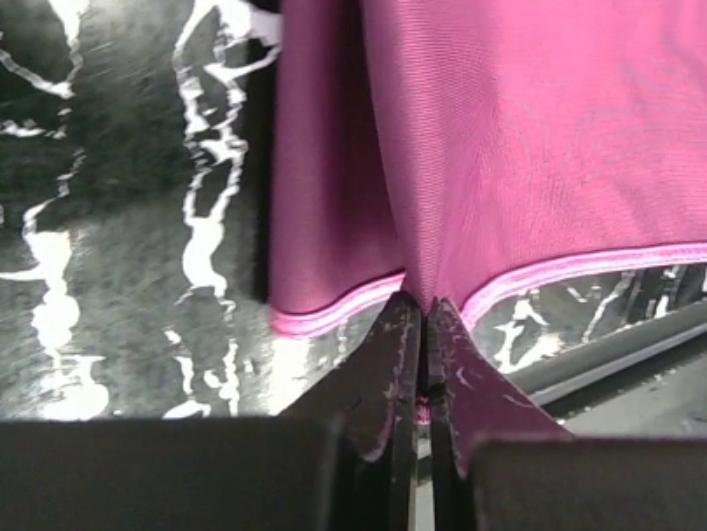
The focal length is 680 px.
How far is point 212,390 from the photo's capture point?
0.191 m

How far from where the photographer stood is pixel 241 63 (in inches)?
5.89

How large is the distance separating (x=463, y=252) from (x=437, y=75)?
0.174 ft

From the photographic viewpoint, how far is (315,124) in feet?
0.526

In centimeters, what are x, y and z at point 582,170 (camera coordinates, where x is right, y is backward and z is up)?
(7.3, -20.9, 3.0)

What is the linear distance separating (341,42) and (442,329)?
0.075 metres

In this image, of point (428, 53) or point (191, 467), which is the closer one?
point (191, 467)

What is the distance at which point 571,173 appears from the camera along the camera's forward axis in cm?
20.8

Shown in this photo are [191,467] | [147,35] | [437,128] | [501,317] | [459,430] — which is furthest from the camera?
[501,317]

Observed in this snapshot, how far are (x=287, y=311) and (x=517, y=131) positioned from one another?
82mm

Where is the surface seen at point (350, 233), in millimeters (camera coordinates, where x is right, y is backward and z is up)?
(-1, -180, 9)

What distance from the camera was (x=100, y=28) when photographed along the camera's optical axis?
5.18 inches

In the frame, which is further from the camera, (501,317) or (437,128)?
(501,317)

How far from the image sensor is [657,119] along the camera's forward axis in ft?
0.715

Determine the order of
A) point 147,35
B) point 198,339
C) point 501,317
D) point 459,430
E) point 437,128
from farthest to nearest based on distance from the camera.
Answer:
1. point 501,317
2. point 198,339
3. point 437,128
4. point 147,35
5. point 459,430

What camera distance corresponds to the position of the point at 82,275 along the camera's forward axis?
154 millimetres

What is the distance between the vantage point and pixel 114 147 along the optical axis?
14.4 centimetres

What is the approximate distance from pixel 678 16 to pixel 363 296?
13.9 centimetres

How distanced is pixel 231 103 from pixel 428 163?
0.046m

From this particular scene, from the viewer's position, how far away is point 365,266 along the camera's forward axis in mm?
188

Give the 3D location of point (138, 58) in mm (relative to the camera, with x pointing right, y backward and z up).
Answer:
(-42, -138, 41)

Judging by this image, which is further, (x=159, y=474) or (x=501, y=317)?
(x=501, y=317)

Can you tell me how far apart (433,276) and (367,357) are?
47 mm
